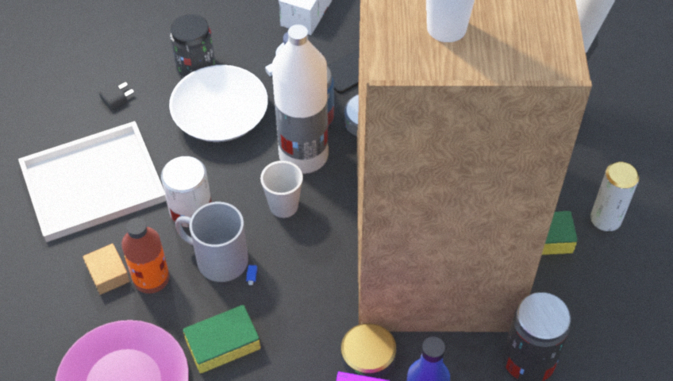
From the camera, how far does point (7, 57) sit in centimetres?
200.5

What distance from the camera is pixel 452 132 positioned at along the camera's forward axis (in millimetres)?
1247

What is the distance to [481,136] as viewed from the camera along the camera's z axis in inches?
49.26

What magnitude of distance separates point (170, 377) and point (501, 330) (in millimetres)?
526

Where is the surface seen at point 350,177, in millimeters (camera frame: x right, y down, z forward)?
(25, -23, 1837)

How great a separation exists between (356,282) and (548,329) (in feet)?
1.163

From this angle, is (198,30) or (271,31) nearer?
(198,30)

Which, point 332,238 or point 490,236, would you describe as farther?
point 332,238

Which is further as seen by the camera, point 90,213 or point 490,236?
point 90,213

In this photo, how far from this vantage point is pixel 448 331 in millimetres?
1659

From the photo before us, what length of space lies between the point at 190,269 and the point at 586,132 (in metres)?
0.757

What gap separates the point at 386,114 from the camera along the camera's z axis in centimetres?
121.9

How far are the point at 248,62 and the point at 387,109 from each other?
832 mm

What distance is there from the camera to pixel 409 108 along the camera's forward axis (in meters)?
1.210

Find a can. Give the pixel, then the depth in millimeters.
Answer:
[368,351], 1601 millimeters

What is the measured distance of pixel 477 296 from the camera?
61.70 inches

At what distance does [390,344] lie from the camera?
1608 millimetres

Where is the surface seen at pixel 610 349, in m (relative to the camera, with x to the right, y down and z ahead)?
(0.433, 0.251, 1.640)
